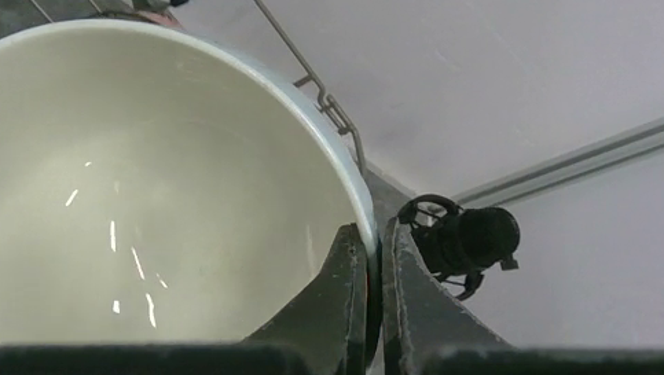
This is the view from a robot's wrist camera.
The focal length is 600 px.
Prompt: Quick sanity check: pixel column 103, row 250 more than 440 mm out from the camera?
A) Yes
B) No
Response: B

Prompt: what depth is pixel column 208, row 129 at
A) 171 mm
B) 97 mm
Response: A

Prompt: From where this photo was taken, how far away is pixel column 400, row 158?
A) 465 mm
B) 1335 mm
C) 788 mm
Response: C

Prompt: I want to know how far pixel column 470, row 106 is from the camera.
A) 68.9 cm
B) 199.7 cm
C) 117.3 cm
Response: A

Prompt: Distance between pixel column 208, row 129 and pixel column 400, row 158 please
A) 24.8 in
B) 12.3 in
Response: A

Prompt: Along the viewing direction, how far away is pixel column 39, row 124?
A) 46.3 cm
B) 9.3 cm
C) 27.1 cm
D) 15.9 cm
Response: D

